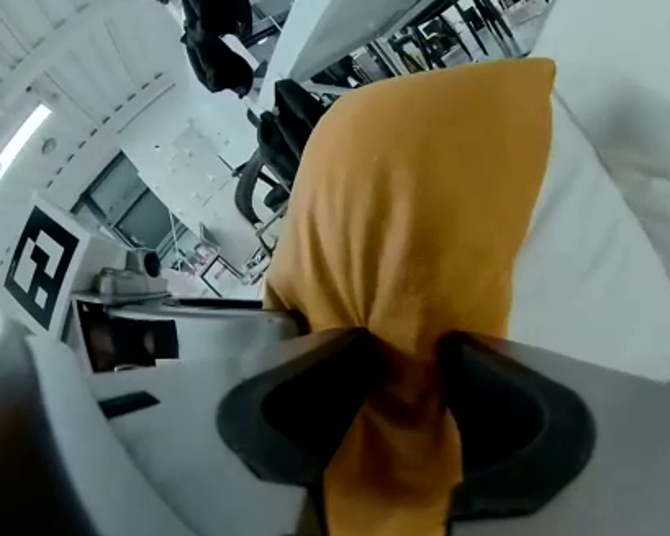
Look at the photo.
Find an orange pillow and give the pixel. Write "none" for anything that's not in the picture.
Answer:
(x=407, y=290)
What's the camera depth reading for point (x=603, y=92)?
Answer:
8.3 centimeters.
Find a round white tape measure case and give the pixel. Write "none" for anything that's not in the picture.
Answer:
none
